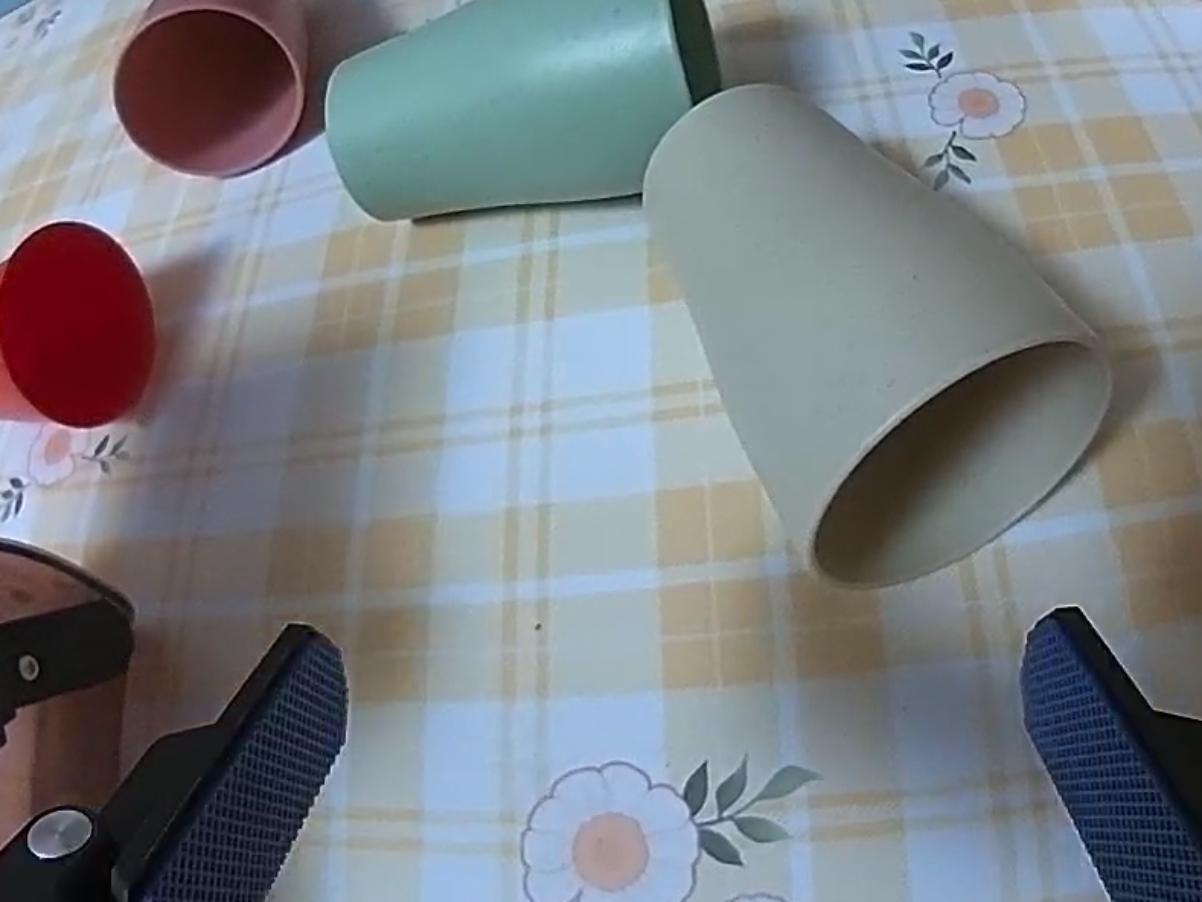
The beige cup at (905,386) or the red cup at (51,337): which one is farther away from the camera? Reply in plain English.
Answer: When the beige cup at (905,386) and the red cup at (51,337) are compared by camera distance, the farther is the red cup.
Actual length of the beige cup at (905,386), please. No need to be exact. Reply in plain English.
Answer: End to end, the beige cup at (905,386) spans about 4 in.
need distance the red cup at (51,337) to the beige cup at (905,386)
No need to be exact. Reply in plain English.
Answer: The actual distance between the red cup at (51,337) and the beige cup at (905,386) is close to 10 in.
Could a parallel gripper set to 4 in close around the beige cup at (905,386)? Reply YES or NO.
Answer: YES
